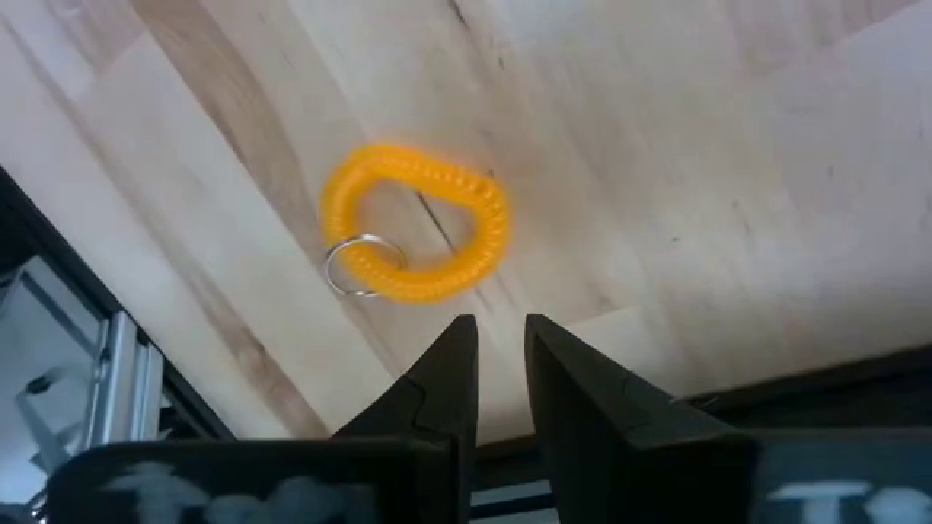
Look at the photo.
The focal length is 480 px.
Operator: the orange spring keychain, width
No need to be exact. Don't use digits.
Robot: Six centimetres
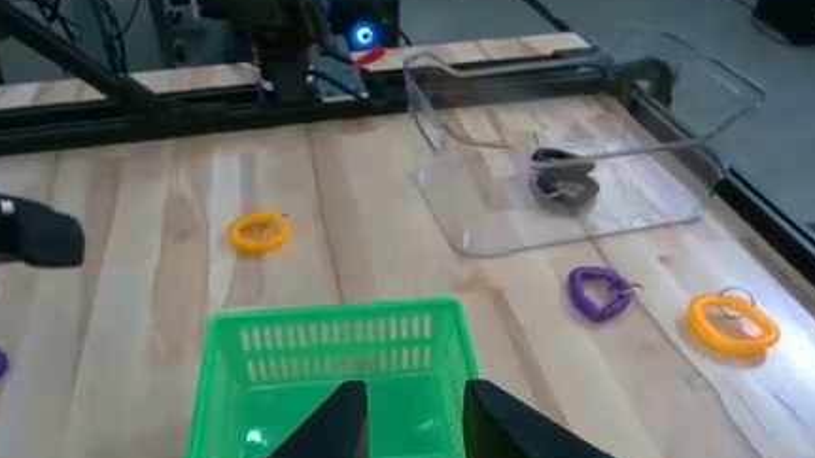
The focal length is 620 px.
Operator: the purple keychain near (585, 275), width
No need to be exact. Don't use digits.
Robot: Five centimetres
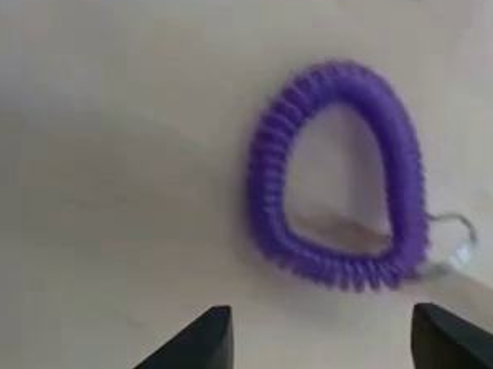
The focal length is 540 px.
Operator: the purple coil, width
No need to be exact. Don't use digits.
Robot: Four centimetres
